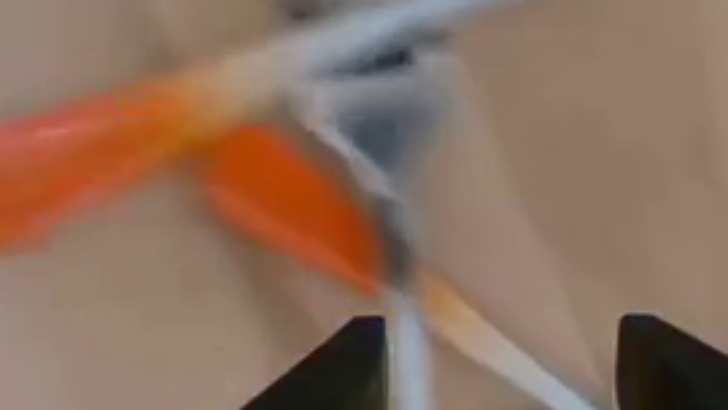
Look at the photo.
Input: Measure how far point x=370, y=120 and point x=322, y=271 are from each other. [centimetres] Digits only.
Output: 2.9
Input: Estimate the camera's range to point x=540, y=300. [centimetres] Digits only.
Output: 16.3
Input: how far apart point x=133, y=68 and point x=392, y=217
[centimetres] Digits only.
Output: 5.1
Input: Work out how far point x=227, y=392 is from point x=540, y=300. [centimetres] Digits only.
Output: 6.0
